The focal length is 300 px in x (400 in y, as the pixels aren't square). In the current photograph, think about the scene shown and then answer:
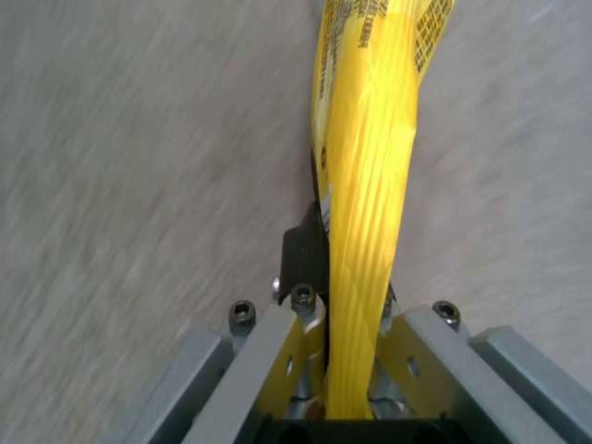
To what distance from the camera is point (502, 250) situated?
191 millimetres

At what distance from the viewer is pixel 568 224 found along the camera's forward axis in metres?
0.22

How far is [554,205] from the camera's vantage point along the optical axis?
0.710ft

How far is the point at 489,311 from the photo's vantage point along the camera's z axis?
0.607 ft

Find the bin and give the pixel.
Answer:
[364, 185]

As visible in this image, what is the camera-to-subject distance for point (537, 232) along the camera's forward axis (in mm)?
205

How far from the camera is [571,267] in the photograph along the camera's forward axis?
214mm

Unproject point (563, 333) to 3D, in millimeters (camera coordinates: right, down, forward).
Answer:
(179, 57, 201)

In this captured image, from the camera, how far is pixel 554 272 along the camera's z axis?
206 millimetres

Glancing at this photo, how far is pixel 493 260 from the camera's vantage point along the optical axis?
188 mm

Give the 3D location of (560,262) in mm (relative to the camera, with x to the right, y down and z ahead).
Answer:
(184, 22, 210)
